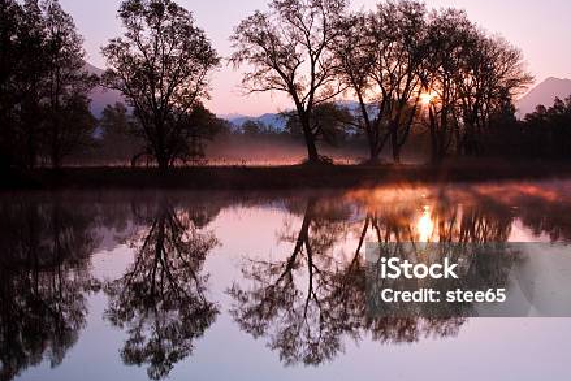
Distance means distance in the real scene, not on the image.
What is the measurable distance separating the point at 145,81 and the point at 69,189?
9184mm

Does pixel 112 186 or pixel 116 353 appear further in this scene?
pixel 112 186

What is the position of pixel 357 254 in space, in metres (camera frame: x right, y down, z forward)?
(1.78, 1.59, 16.74)

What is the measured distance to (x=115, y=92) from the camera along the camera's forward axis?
48070mm

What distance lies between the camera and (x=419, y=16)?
55910 millimetres

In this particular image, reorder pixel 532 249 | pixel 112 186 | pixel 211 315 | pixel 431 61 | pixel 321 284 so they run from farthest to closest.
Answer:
1. pixel 431 61
2. pixel 112 186
3. pixel 532 249
4. pixel 321 284
5. pixel 211 315

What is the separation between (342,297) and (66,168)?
3843cm

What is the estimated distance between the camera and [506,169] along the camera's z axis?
60.7 metres

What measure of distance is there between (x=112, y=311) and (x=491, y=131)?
216ft

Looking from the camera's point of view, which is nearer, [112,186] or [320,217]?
[320,217]

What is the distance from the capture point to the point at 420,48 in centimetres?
5528

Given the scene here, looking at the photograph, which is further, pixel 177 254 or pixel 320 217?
pixel 320 217

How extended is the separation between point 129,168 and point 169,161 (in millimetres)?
3525

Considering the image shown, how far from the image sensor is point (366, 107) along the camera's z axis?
59.9 metres

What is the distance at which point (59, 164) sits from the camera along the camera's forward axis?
47644 mm

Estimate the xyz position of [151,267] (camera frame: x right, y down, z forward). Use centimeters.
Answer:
(-304, 174, 1530)

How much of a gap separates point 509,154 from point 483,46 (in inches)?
447

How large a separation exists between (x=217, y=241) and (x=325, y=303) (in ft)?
28.2

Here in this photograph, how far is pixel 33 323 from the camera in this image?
10.4 metres

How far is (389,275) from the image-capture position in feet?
46.2

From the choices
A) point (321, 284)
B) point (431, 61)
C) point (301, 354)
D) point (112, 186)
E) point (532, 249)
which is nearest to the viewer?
point (301, 354)

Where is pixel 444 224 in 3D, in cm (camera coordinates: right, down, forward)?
(540, 115, 2282)

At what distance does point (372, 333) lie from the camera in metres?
9.79
